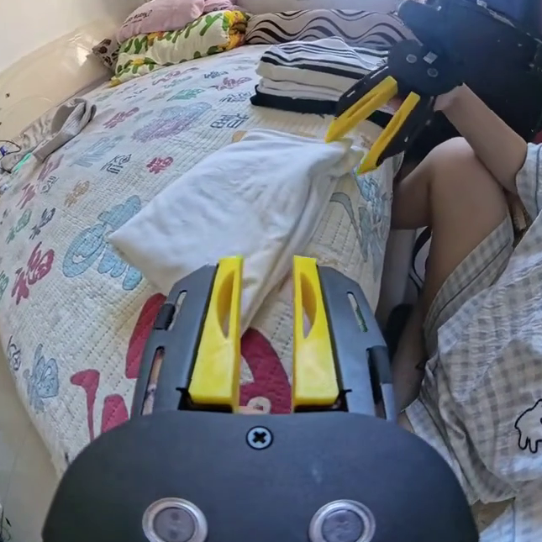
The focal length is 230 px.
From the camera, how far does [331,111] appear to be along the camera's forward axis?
1.400 ft

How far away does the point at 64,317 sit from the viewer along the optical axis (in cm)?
24.9

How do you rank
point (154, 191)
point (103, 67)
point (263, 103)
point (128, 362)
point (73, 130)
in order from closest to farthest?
1. point (128, 362)
2. point (154, 191)
3. point (263, 103)
4. point (73, 130)
5. point (103, 67)

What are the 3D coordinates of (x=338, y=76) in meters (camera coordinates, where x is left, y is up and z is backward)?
(-0.143, 0.399, -0.368)

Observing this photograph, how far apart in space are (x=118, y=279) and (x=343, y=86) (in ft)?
1.790

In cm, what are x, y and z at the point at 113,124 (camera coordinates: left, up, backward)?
(54.2, 48.7, -58.9)

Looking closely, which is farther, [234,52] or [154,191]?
[234,52]

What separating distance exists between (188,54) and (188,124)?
1.222 metres

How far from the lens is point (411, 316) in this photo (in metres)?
0.613

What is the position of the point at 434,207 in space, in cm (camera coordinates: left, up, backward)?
(-37.2, 13.8, -44.6)

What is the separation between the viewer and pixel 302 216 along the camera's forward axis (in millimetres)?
262

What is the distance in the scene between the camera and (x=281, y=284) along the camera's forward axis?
0.247 metres

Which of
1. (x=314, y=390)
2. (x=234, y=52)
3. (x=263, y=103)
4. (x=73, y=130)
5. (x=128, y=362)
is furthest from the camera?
(x=234, y=52)

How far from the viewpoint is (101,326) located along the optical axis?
0.238m

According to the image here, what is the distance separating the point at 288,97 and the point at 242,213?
0.386m

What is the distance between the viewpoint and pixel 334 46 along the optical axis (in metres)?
0.383

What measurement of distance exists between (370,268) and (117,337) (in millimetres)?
340

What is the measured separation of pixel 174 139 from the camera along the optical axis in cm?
44.7

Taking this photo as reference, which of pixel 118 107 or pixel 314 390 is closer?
pixel 314 390

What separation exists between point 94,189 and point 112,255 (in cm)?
21.5

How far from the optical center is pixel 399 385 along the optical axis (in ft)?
1.708

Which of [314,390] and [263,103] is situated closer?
[314,390]

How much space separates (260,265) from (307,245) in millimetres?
69
